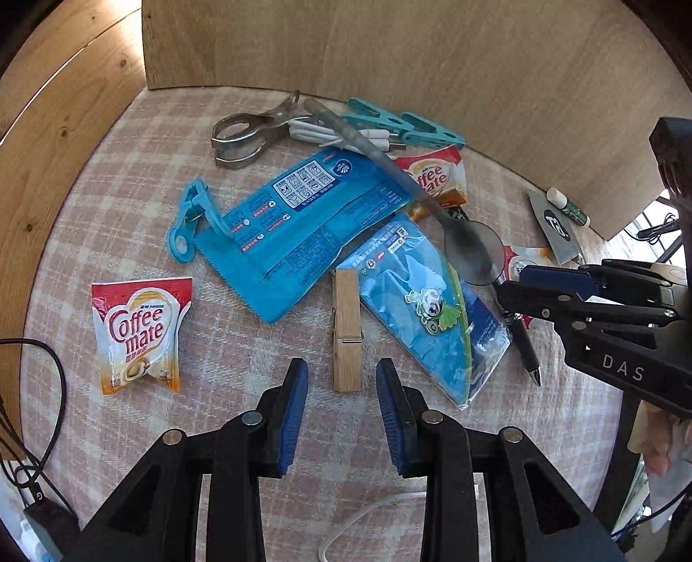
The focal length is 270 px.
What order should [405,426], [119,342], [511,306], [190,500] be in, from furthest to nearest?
1. [511,306]
2. [119,342]
3. [405,426]
4. [190,500]

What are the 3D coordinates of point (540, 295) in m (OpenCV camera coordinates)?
(0.105, 0.006, 0.119)

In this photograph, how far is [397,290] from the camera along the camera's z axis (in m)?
0.141

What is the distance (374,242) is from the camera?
14.6 centimetres

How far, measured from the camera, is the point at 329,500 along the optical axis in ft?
0.350

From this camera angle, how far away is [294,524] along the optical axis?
9.8cm

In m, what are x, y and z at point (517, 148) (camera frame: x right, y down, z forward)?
(0.148, -0.117, 0.181)

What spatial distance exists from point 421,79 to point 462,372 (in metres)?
0.200

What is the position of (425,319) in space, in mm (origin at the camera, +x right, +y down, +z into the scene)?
(43, 20, 140)

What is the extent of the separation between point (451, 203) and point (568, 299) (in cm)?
8.8

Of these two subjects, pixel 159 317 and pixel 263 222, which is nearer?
pixel 159 317

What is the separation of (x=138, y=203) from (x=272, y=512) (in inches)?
7.75

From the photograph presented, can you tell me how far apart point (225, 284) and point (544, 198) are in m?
0.277

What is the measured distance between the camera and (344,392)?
0.412 ft

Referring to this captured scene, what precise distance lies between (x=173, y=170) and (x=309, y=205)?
0.319 ft

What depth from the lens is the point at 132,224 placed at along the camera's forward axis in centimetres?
12.6

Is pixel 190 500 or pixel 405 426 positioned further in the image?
pixel 405 426

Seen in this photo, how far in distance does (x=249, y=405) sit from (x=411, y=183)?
151 mm

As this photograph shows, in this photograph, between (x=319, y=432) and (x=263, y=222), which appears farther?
(x=263, y=222)

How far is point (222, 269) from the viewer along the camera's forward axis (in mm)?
125

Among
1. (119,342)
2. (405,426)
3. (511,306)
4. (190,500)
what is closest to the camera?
(190,500)

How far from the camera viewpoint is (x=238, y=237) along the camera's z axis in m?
0.132

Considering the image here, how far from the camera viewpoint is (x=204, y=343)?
0.118m
